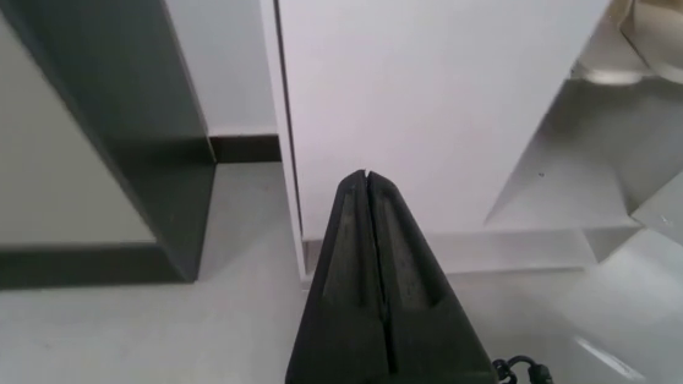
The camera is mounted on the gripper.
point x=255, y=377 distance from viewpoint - 19.6 inches
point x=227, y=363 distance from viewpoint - 19.9 inches
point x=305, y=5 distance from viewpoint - 10.1 inches
